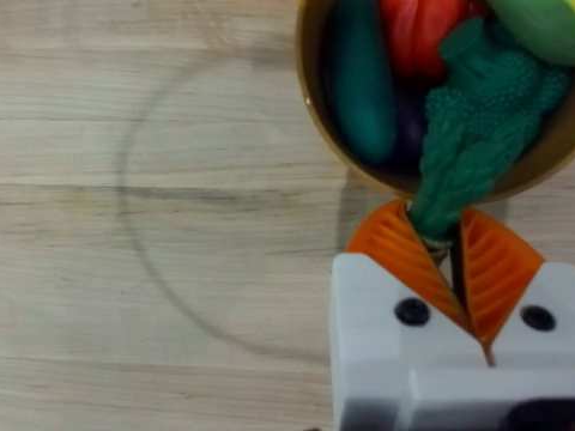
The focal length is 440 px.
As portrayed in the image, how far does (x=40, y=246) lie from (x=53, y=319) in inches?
2.12

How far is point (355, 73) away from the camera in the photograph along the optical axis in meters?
0.221

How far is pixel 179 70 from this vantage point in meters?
0.293

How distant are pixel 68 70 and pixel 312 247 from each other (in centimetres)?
20.2

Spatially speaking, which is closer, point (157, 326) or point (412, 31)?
point (412, 31)

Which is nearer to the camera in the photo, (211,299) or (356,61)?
(356,61)

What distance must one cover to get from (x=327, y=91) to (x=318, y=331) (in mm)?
159

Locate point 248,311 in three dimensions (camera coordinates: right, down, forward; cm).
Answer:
(-2.7, 6.7, 30.5)

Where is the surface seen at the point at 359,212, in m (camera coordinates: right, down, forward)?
(0.048, -0.002, 0.285)

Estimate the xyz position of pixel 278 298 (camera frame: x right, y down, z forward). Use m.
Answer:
(-0.006, 0.057, 0.301)

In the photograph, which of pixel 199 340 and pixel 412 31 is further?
pixel 199 340

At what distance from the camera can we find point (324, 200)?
288mm

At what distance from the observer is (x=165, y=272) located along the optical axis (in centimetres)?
31.1

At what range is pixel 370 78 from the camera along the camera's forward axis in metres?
0.221

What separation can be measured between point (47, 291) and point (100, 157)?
106 mm

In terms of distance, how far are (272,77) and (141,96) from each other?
0.292 ft

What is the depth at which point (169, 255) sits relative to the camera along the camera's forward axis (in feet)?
1.016

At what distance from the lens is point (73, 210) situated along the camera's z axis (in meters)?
0.317

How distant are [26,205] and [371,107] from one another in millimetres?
253

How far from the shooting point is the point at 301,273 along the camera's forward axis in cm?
29.6

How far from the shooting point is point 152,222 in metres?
0.309
